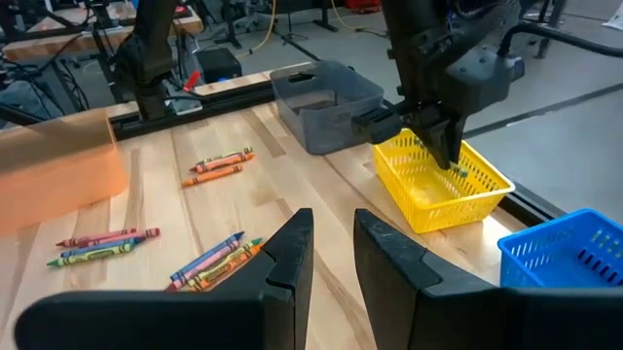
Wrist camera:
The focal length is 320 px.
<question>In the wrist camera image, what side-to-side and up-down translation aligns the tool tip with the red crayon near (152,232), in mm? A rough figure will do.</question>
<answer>206 mm left and 145 mm down should do it.</answer>
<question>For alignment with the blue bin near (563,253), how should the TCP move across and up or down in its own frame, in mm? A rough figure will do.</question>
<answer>The sideways and vertical offset from the gripper's axis to the blue bin near (563,253) is 242 mm right and 129 mm down.</answer>
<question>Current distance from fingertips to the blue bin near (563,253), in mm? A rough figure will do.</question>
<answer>The fingertips are 324 mm from the blue bin near (563,253).</answer>
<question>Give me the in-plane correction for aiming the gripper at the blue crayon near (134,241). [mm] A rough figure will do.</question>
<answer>Just 224 mm left and 151 mm down.</answer>
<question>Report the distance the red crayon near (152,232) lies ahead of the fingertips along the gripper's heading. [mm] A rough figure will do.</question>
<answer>Looks like 238 mm.</answer>
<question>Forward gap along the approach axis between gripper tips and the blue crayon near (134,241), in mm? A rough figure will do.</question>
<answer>Around 228 mm to go.</answer>
